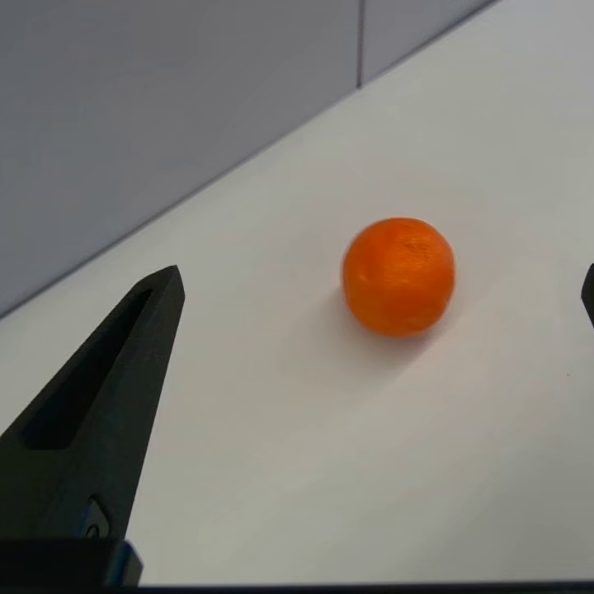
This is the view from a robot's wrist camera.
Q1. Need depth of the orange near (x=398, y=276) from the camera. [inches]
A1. 12.5 inches

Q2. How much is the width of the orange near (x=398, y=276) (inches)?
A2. 2.8 inches

